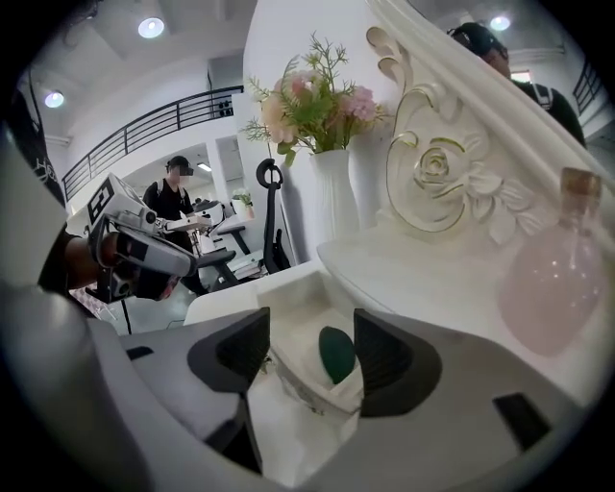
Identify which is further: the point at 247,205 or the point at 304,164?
the point at 247,205

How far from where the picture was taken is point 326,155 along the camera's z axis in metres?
0.224

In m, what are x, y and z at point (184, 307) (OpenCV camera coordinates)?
(-1.635, 0.862, 1.479)

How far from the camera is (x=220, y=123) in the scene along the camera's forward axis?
88.37 inches

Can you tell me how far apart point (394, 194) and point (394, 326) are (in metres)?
0.194

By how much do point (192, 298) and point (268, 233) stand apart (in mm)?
1822

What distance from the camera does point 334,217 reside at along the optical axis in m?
0.261

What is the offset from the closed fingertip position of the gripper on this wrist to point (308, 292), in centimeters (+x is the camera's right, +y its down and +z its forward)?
(0.7, 2.4, 10.7)

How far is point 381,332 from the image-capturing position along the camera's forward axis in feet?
0.200

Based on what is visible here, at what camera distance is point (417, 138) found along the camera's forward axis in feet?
0.435

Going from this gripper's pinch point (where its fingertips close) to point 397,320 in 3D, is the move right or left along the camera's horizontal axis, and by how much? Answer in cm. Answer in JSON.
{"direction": "right", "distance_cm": 5.6}

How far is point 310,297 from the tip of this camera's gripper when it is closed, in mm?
113

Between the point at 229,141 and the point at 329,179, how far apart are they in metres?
3.569

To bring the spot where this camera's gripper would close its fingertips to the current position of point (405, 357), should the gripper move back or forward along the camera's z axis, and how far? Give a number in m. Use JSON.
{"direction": "back", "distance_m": 0.063}

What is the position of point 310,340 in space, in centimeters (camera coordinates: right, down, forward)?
(0.3, 12.8, 16.7)

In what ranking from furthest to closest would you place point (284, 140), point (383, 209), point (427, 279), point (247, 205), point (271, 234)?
point (247, 205) → point (271, 234) → point (383, 209) → point (284, 140) → point (427, 279)

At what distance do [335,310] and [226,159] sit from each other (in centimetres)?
372.3

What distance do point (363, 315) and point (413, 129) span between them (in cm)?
21.8

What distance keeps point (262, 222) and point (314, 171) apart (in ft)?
3.583

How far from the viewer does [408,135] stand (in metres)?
0.140

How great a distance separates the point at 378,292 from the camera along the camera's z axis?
0.374ft

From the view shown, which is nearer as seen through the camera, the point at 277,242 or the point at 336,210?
the point at 336,210

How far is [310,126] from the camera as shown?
0.186 meters

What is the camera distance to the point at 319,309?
0.688ft

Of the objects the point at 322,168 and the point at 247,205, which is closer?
the point at 322,168

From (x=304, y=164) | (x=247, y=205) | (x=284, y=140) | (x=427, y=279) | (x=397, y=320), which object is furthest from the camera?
(x=247, y=205)

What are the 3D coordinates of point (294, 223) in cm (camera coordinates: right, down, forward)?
(-10.1, -13.1, 102.1)
